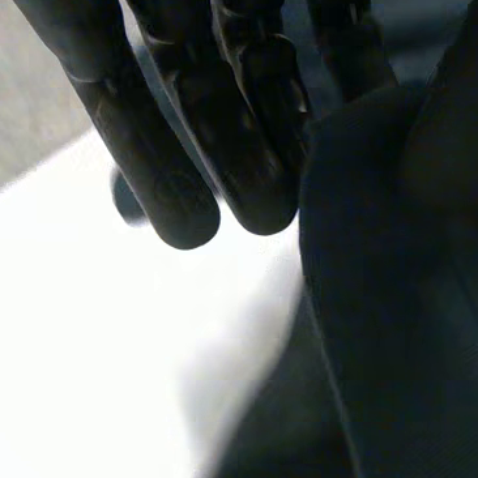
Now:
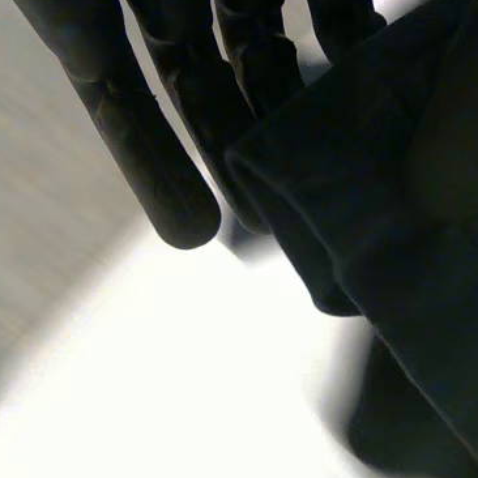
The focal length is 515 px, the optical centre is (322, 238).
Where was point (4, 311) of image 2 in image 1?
out of view
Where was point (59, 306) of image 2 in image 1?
out of view
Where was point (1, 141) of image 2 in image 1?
out of view
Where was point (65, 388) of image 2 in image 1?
out of view
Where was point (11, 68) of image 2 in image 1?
out of view
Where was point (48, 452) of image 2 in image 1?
out of view
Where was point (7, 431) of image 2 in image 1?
out of view
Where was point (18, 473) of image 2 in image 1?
out of view
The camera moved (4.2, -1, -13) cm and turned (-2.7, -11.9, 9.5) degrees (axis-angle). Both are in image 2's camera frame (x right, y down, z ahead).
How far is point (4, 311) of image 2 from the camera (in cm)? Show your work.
Match in image 1: out of view, so can't triangulate
Depth by eye ≈ 67.7 cm
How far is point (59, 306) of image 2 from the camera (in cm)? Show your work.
Match in image 1: out of view, so can't triangulate
Depth by eye ≈ 69.0 cm
